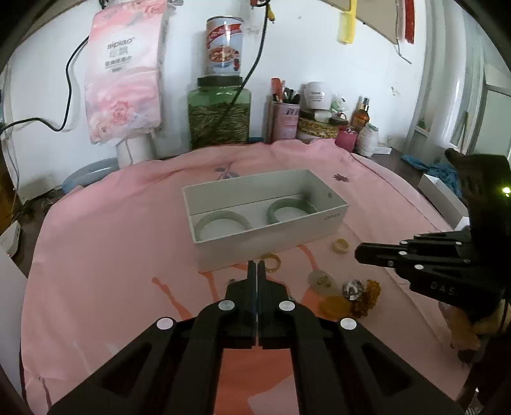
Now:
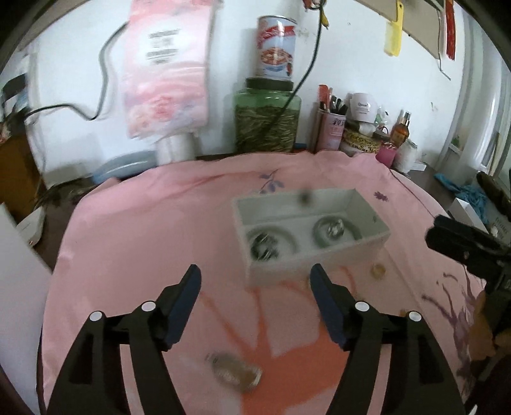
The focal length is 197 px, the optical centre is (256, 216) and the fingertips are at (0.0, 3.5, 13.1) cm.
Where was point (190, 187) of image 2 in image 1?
[149, 185]
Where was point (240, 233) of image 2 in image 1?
[192, 221]
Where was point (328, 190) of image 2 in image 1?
[280, 172]
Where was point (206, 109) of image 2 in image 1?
[160, 110]
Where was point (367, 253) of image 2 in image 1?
[326, 230]
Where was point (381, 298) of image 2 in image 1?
[345, 272]
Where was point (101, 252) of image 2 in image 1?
[71, 253]
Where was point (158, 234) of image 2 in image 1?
[121, 230]
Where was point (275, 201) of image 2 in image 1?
[225, 187]
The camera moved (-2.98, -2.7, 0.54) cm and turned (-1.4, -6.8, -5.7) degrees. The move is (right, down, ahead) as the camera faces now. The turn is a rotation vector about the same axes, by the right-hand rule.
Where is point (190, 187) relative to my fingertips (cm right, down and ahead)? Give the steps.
Same point in image 1: (149, 185)
Lens distortion: too large to triangulate
Depth ≈ 29.4 cm
Right of the camera ≈ -10.3 cm
Down from the camera ≈ -4.7 cm
Offset = (right, down, depth) - fingertips = (-10.3, -4.7, 29.4) - (0.0, 3.5, 13.1) = (-10.3, -8.2, 16.3) cm
Between the fingers? no
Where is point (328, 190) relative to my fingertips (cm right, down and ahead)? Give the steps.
Same point in image 1: (280, 172)
Lens distortion: too large to triangulate
Depth ≈ 25.9 cm
Right of the camera ≈ 10.1 cm
Down from the camera ≈ -3.7 cm
Offset = (right, down, depth) - fingertips = (10.1, -3.7, 25.9) - (0.0, 3.5, 13.1) = (10.1, -7.2, 12.8) cm
Between the fingers? no
